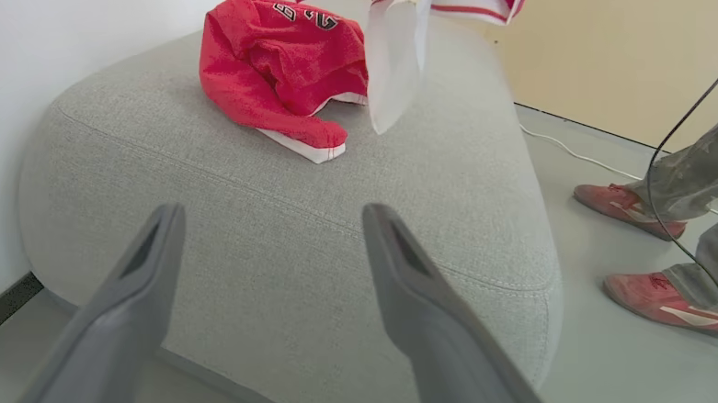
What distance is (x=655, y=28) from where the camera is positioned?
1768 mm

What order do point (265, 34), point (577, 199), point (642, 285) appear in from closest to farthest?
point (265, 34) → point (642, 285) → point (577, 199)

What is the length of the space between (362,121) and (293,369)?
255 millimetres

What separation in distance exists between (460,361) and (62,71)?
22.16 inches

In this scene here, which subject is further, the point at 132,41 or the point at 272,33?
the point at 132,41

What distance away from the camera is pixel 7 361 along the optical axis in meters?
0.493

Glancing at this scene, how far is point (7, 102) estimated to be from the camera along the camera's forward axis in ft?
1.339

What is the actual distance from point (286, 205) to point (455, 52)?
611 millimetres

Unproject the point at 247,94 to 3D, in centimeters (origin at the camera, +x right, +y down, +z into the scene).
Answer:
(-10.1, -10.0, 40.0)

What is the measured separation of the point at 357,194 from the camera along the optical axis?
0.398m

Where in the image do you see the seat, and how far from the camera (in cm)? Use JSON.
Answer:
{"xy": [293, 230], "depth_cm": 38.4}

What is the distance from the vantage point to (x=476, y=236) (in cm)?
40.5

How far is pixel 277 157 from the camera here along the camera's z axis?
1.306ft

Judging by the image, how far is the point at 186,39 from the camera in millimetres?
559

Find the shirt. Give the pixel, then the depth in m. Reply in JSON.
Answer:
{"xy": [274, 54], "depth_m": 0.390}

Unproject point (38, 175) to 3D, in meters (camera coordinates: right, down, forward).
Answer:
(-0.320, -0.023, 0.402)

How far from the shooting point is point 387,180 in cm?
41.4

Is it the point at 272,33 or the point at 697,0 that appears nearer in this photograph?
the point at 272,33

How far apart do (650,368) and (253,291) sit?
814 millimetres
